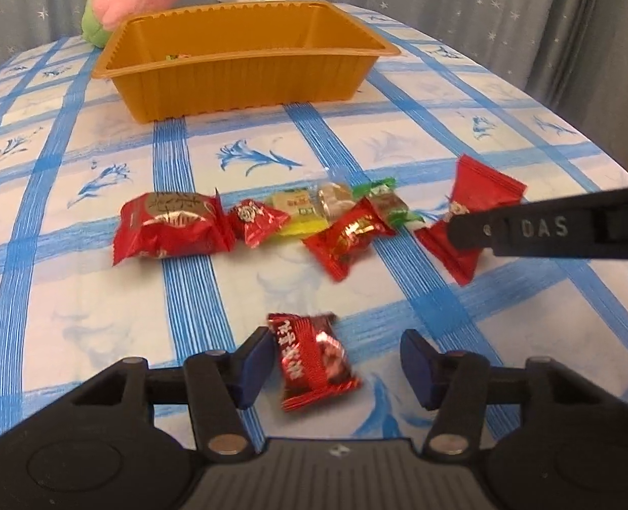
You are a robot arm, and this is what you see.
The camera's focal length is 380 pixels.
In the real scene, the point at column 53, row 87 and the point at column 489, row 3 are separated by 117.7 centimeters, point to point.
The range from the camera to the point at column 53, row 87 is 36.7 centimeters.
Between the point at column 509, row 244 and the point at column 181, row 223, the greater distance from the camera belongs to the point at column 181, row 223.
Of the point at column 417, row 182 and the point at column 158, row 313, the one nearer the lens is the point at column 158, row 313.
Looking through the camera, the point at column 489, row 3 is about 89.5 centimeters away.
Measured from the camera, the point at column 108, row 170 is 25.5 centimeters away.
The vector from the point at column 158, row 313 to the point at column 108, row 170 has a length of 14.5 centimeters.
